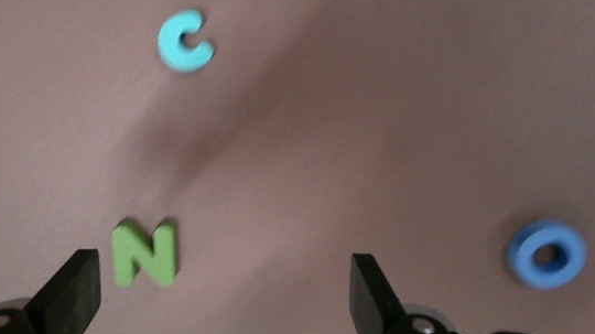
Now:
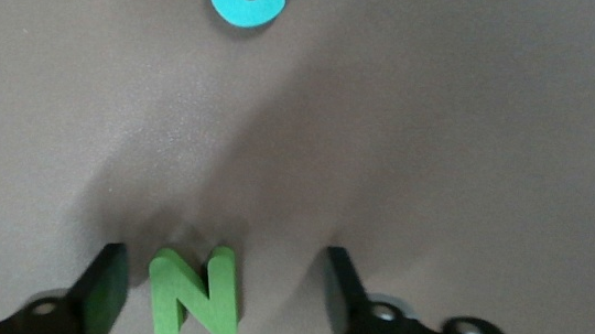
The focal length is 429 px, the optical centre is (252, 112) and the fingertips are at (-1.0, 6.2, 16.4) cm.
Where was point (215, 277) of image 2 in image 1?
[159, 243]
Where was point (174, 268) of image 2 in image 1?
[130, 237]
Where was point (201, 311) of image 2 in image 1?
[148, 266]
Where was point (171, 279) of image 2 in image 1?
[127, 245]
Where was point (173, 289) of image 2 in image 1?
[129, 251]
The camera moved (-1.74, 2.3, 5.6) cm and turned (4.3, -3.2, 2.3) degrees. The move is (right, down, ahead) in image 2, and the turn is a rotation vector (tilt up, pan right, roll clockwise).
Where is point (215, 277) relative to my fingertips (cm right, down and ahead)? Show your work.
In image 1: (159, 243)
Lens distortion: small
Corrected for the turn = (159, 243) rotated by (-4.3, 3.2, -2.3) degrees = (188, 281)
Shift in x = 188 - 215 = -27 px
Pixels from centre = 188 - 252 = -64 px
Depth = (focal length * move right - pixels from centre * move ahead) / shift = (429 * (-1.74) - (-64) * 5.6) / (-27) = (-746.46 - (-358.4)) / (-27) = -388.06 / (-27) = 14.4 cm
Right of the camera = (x - centre x) * depth / focal length = (215 - 252) * 14.4 / 429 = -1.2 cm
Down from the camera = (y - centre y) * depth / focal length = (277 - 112) * 14.4 / 429 = 5.5 cm
Offset = (right, down, depth) - fingertips = (-1.2, 5.5, 14.4) - (-1.0, 6.2, 16.4) = (-0.2, -0.7, -2.0) cm
Between the fingers? yes
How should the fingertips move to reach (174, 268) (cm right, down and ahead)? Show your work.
In image 1: (130, 237)
Lens distortion: small
Corrected for the turn = (130, 237) rotated by (-4.3, 3.2, -2.3) degrees = (159, 275)
Shift in x = 159 - 174 = -15 px
Pixels from centre = 159 - 252 = -93 px
Depth = (focal length * move right - pixels from centre * move ahead) / shift = (429 * (-1.74) - (-93) * 5.6) / (-15) = (-746.46 - (-520.8)) / (-15) = -225.66 / (-15) = 15.0 cm
Right of the camera = (x - centre x) * depth / focal length = (174 - 252) * 15.0 / 429 = -2.7 cm
Down from the camera = (y - centre y) * depth / focal length = (268 - 112) * 15.0 / 429 = 5.5 cm
Offset = (right, down, depth) - fingertips = (-2.7, 5.5, 15.0) - (-1.0, 6.2, 16.4) = (-1.7, -0.7, -1.4) cm
Between the fingers? yes
